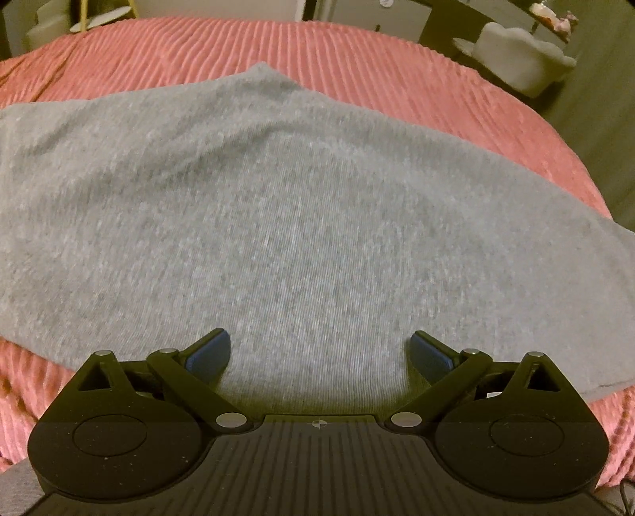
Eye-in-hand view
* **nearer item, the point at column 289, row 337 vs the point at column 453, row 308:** The point at column 289, row 337
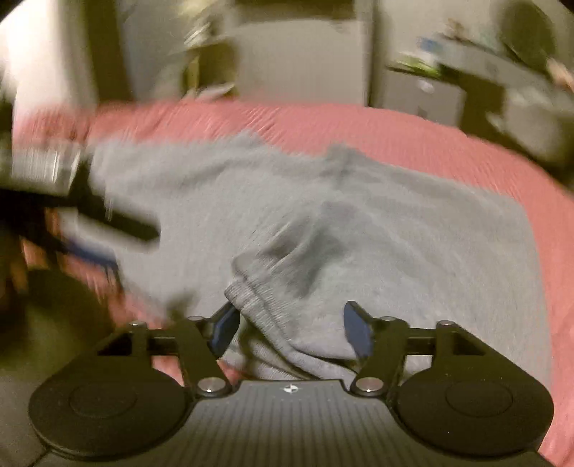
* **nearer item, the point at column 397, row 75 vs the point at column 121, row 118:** The point at column 121, row 118
